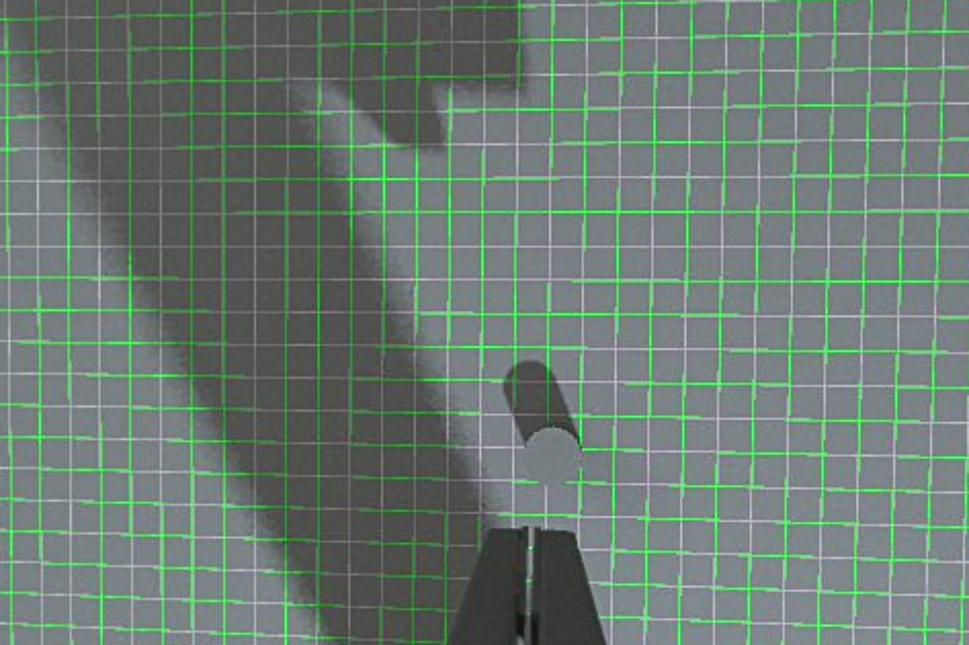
Forward distance along the gripper's pointing direction, fingertips to the cap in inches? Digits only.
Answer:
3.5
How far would my fingertips travel in a straight line to get to pixel x=23, y=132 in inches? Digits only.
Answer:
12.0
Could you tell me how far to the left or right pixel x=709, y=158 is from the fingers in inches? Digits only. Use signs: + is left.
Answer:
-2.8
How far ahead along the tool axis is pixel x=709, y=158 from the TCP in inches? Digits only.
Answer:
6.4
Which vertical way does the arm shift, in its camera's picture, to aim straight at pixel x=709, y=158?
Answer:
up
